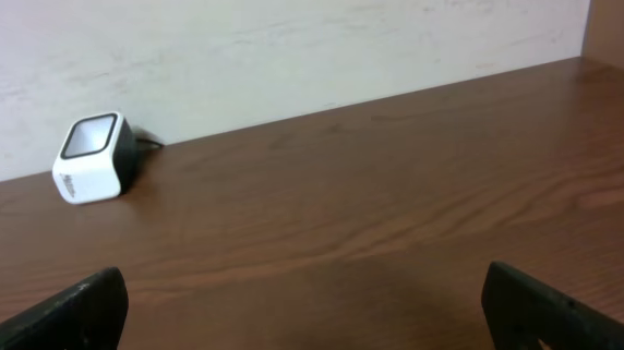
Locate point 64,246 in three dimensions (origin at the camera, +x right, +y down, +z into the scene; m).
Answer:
(-0.292, 0.085, 0.404)

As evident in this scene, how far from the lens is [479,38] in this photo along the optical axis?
0.60 m

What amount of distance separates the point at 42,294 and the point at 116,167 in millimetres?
173

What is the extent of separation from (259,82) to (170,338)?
40.4cm

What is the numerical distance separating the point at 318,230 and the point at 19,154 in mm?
537

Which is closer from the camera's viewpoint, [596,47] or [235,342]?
[235,342]

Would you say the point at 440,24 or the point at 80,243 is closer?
the point at 80,243

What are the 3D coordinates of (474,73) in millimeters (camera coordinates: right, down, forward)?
(282, -177, 625)

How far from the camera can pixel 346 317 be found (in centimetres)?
27.3

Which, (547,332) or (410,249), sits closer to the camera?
(547,332)

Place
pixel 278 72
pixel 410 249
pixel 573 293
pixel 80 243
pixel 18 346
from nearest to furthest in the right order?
pixel 18 346 < pixel 573 293 < pixel 410 249 < pixel 80 243 < pixel 278 72

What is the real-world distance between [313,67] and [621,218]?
426 mm

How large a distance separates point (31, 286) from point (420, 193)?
0.42 m

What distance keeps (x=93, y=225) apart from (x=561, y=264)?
49.3 centimetres

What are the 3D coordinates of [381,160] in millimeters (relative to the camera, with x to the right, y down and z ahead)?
(87, -18, 453)

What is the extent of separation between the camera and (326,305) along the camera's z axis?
285 mm

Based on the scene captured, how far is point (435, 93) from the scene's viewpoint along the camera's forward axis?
60.6 centimetres

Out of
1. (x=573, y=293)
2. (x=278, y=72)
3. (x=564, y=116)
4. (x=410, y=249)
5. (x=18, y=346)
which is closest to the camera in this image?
(x=18, y=346)

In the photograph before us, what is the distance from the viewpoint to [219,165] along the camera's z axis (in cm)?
51.3

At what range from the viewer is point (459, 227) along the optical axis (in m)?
0.34

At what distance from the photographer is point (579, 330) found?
0.07 m

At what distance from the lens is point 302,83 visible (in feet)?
1.91

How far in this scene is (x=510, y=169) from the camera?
0.40 meters
